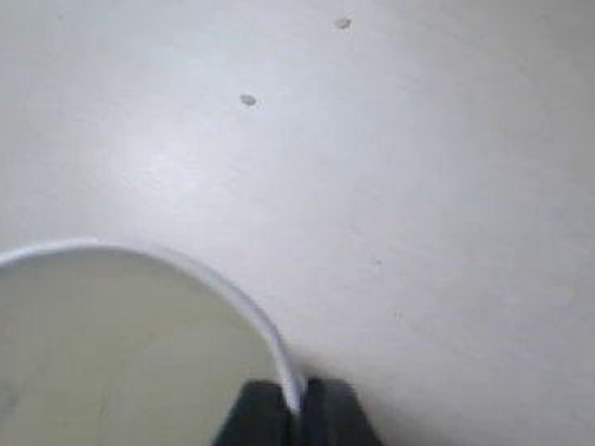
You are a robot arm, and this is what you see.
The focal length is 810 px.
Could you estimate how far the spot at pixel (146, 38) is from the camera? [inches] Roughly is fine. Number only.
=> 11
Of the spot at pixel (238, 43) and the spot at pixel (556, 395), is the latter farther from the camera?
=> No
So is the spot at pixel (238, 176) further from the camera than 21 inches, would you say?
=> No
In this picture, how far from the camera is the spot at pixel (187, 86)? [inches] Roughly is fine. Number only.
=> 10
